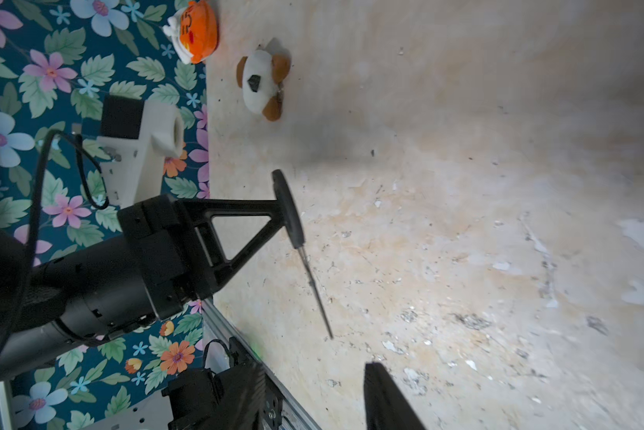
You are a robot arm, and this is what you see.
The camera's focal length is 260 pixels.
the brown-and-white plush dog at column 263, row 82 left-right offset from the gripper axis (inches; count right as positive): -2.4
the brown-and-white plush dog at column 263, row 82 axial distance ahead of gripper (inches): 12.5
